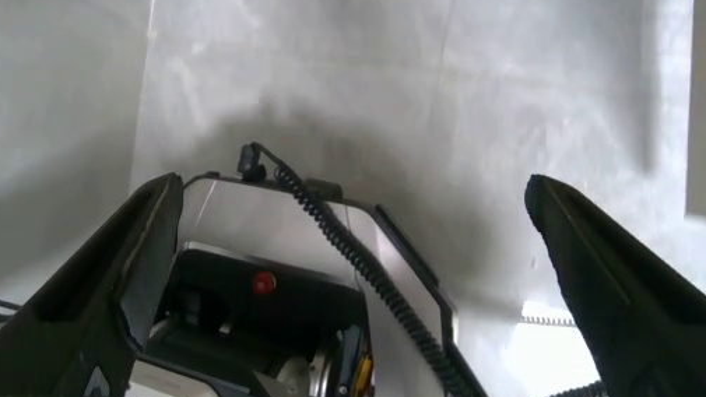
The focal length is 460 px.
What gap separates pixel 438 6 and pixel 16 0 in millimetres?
639

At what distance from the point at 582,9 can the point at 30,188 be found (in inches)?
35.76

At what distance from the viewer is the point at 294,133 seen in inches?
32.92

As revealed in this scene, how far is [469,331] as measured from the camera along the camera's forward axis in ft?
2.599

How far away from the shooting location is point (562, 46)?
71.9cm

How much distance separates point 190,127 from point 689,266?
34.01 inches

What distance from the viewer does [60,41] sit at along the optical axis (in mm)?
710

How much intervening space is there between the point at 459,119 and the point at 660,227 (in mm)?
331

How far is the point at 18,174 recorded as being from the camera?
2.259ft

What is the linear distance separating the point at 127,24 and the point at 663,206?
0.946 m

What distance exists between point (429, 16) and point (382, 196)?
0.309 meters

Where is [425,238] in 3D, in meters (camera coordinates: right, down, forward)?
(0.123, 0.068, 0.792)

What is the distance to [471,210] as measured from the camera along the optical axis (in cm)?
76.9

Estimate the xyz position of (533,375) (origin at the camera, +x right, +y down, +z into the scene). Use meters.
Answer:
(0.296, 0.291, 0.775)

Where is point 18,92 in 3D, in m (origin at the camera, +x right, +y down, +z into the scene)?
(-0.507, -0.160, 0.662)

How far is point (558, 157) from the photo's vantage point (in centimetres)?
72.9

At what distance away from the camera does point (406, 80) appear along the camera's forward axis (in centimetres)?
78.0

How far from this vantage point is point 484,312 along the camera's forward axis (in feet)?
2.573
